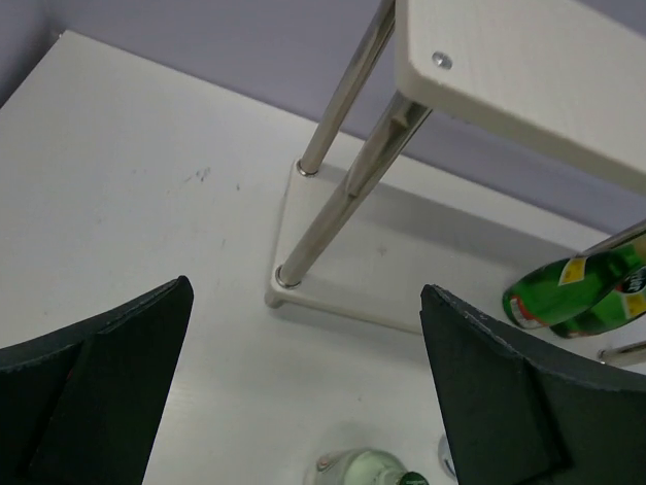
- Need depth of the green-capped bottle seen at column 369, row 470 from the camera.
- 0.317 metres
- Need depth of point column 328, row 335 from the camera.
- 0.491 metres
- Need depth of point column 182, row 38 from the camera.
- 0.569 metres
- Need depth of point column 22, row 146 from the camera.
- 0.465 metres
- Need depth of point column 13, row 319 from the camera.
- 0.381 metres
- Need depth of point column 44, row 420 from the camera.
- 0.072 metres
